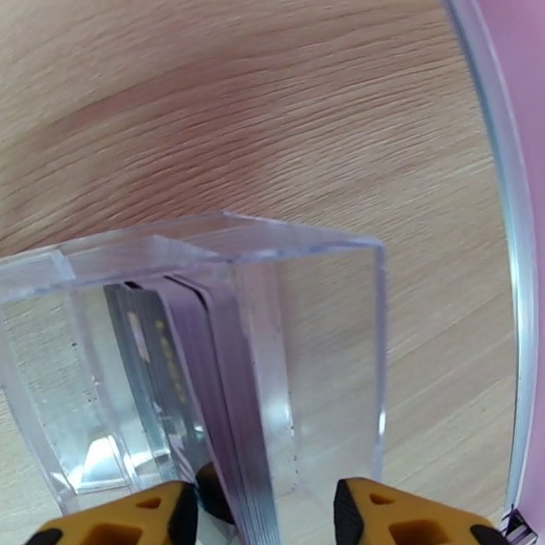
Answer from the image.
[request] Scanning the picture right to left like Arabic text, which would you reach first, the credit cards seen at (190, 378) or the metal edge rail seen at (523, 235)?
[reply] The metal edge rail
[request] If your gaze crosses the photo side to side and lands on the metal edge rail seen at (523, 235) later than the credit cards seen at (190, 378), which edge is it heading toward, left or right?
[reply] Right
